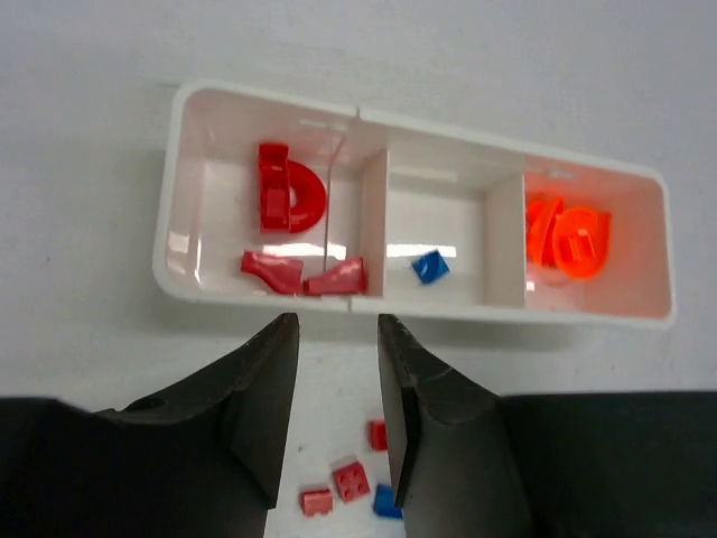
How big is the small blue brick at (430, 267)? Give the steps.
Physical span ≈ 1.8 cm
Edge pixels: (417, 276), (443, 259)
Span in pixels = sqrt((443 - 417)^2 + (276 - 259)^2) = 31 px
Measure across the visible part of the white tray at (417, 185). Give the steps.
Physical span ≈ 9.8 cm
Edge pixels: (411, 315), (427, 122)
Span in pixels = sqrt((427 - 411)^2 + (315 - 122)^2) = 194 px
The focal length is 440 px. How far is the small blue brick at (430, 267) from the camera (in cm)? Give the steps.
Distance from the camera = focal length * physical span / span in pixels = 440 * 1.8 / 31 = 25.5 cm
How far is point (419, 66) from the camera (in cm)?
29.9
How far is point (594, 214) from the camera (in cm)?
29.2
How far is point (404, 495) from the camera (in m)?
0.08
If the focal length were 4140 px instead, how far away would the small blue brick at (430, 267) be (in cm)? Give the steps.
Distance from the camera = focal length * physical span / span in pixels = 4140 * 1.8 / 31 = 240.4 cm
